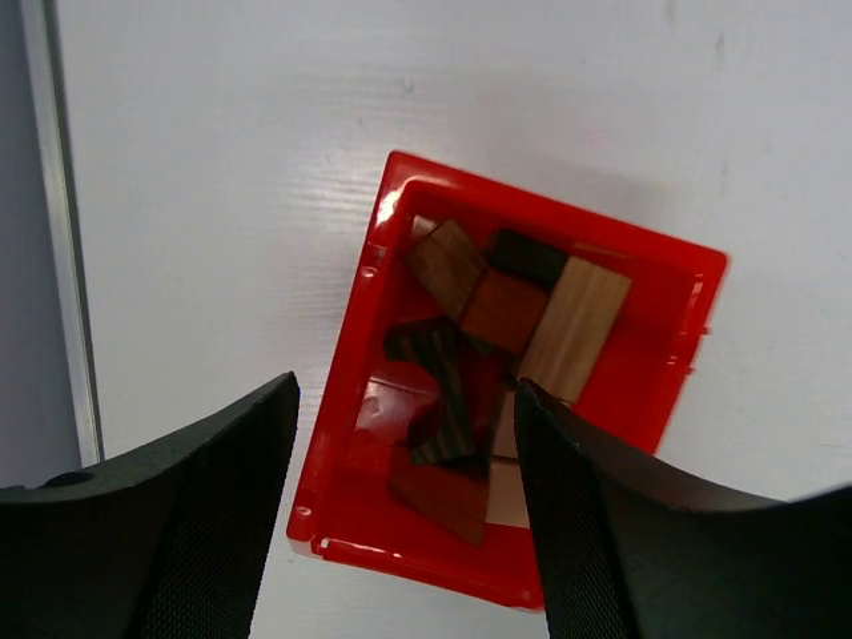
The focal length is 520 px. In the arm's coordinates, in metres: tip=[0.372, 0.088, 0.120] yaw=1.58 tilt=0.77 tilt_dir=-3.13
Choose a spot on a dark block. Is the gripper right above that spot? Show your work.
Dark block: at (530, 253)
Spot straight below the gripper: (412, 342)
Gap right in the image ≈ 0.050 m
Gap up in the image ≈ 0.039 m
Image right, in the arm's axes = (cos(yaw), sin(yaw)) = (cos(1.58), sin(1.58)) = (-0.009, 1.000)
Image up, in the arm's axes = (-sin(yaw), cos(yaw)) = (-1.000, -0.009)
Move = gap right × image right + gap up × image up = 0.050 × (-0.009, 1.000) + 0.039 × (-1.000, -0.009) = (-0.039, 0.050) m
Target = tip + move = (0.372, 0.088) + (-0.039, 0.050) = (0.333, 0.138) m
Length of the move = √((-0.039)² + 0.050²) = 0.063 m
Lined up (within 0.02 m)? 0.063 ≥ 0.02, so no
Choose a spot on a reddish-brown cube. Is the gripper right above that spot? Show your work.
Reddish-brown cube: at (502, 310)
Spot straight below the gripper: (412, 342)
Gap right in the image ≈ 0.039 m
Gap up in the image ≈ 0.014 m
Image right, in the arm's axes = (cos(yaw), sin(yaw)) = (cos(1.58), sin(1.58)) = (-0.009, 1.000)
Image up, in the arm's axes = (-sin(yaw), cos(yaw)) = (-1.000, -0.009)
Move = gap right × image right + gap up × image up = 0.039 × (-0.009, 1.000) + 0.014 × (-1.000, -0.009) = (-0.014, 0.039) m
Target = tip + move = (0.372, 0.088) + (-0.014, 0.039) = (0.358, 0.127) m
Length of the move = √((-0.014)² + 0.039²) = 0.041 m
Lined up (within 0.02 m)? 0.041 ≥ 0.02, so no
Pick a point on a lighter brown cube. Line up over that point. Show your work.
Lighter brown cube: at (443, 265)
Spot straight below the gripper: (412, 342)
Gap right in the image ≈ 0.013 m
Gap up in the image ≈ 0.033 m
Image right, in the arm's axes = (cos(yaw), sin(yaw)) = (cos(1.58), sin(1.58)) = (-0.009, 1.000)
Image up, in the arm's axes = (-sin(yaw), cos(yaw)) = (-1.000, -0.009)
Move = gap right × image right + gap up × image up = 0.013 × (-0.009, 1.000) + 0.033 × (-1.000, -0.009) = (-0.033, 0.013) m
Target = tip + move = (0.372, 0.088) + (-0.033, 0.013) = (0.339, 0.101) m
Length of the move = √((-0.033)² + 0.013²) = 0.035 m
Lined up before the move (within 0.02 m)? 0.035 ≥ 0.02, so no
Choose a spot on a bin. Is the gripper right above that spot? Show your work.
Bin: at (340, 401)
Spot straight below the gripper: (412, 342)
Gap right in the image ≈ -0.024 m
Gap up in the image ≈ -0.015 m
Image right, in the arm's axes = (cos(yaw), sin(yaw)) = (cos(1.58), sin(1.58)) = (-0.009, 1.000)
Image up, in the arm's axes = (-sin(yaw), cos(yaw)) = (-1.000, -0.009)
Move = gap right × image right + gap up × image up = -0.024 × (-0.009, 1.000) + (-0.015) × (-1.000, -0.009) = (0.015, -0.024) m
Target = tip + move = (0.372, 0.088) + (0.015, -0.024) = (0.387, 0.064) m
Length of the move = √(0.015² + (-0.024)²) = 0.028 m
Lined up (within 0.02 m)? 0.028 ≥ 0.02, so no
